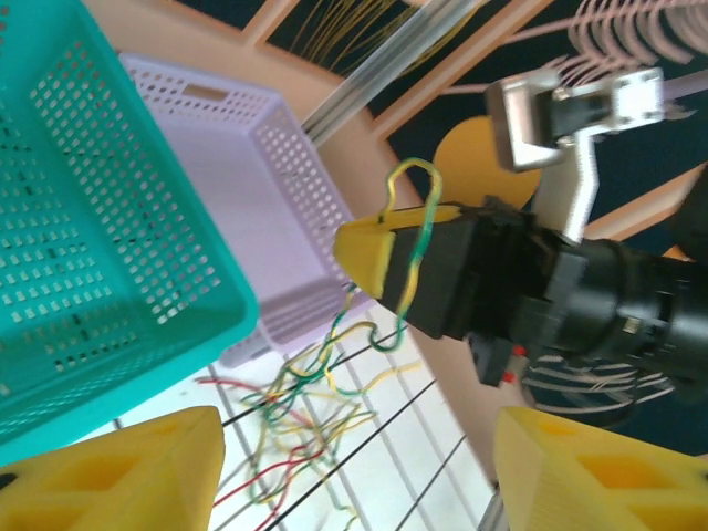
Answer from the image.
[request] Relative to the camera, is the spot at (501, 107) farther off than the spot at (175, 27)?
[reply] Nope.
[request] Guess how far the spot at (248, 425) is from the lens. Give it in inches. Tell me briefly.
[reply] Around 16.8 inches.
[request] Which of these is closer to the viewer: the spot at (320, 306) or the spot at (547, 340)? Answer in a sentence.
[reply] That's the spot at (547, 340).
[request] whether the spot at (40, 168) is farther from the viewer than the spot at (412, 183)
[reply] Nope.
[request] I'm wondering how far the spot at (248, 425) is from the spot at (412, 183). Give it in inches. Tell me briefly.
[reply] About 20.1 inches, straight-line.
